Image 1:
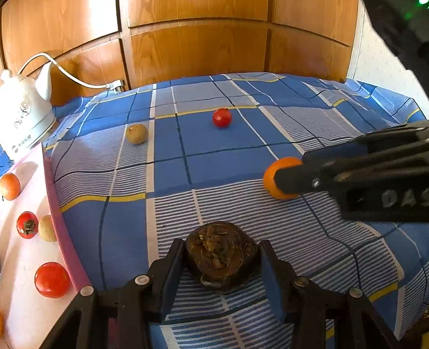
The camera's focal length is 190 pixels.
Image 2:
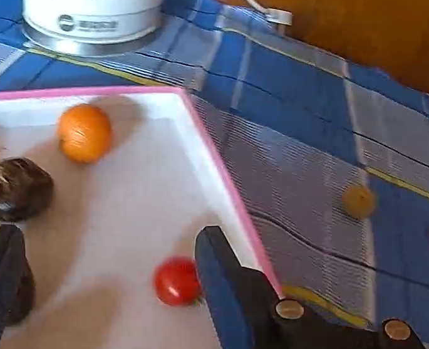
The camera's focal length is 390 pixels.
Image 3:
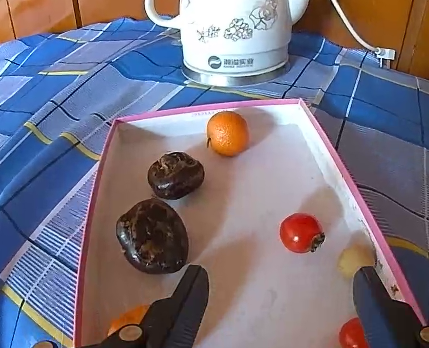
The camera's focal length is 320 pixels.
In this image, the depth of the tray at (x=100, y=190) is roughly 23.5 cm.
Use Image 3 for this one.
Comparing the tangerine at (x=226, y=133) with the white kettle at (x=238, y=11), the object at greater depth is the white kettle.
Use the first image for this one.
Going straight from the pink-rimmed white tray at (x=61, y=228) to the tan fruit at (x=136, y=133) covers 13.5 cm.
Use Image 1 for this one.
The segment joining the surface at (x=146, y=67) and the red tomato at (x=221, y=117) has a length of 32.8 cm.
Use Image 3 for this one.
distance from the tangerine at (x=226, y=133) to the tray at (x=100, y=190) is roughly 11.3 cm
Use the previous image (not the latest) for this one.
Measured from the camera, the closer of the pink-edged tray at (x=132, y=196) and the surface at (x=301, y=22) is the pink-edged tray at (x=132, y=196).
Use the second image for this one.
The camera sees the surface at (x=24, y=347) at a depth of 16.0 cm.
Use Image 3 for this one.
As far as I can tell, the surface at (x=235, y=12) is 33.0 cm from the camera.
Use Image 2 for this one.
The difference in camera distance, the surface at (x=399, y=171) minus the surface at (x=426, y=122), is -8.9 cm.
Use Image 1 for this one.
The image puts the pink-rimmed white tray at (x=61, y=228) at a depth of 11.2 cm.
